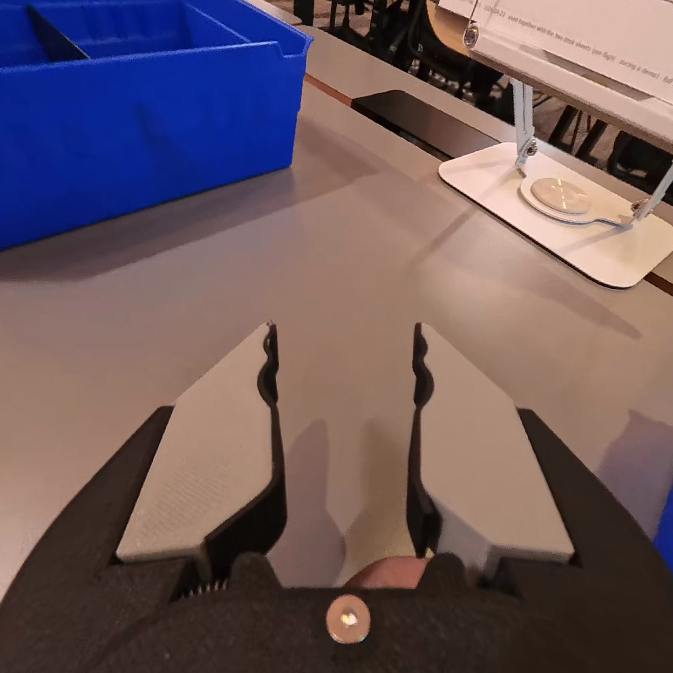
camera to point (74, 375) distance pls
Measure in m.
The camera is 0.213 m from point (74, 375).
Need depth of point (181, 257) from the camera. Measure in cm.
About 28.5 cm from the camera.
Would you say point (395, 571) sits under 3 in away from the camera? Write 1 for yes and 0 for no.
0
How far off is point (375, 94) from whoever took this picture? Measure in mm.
Around 536 mm.
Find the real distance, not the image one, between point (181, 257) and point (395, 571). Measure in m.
Close to 0.248 m.
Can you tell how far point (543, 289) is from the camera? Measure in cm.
Point (543, 289) sits about 31.0 cm away.
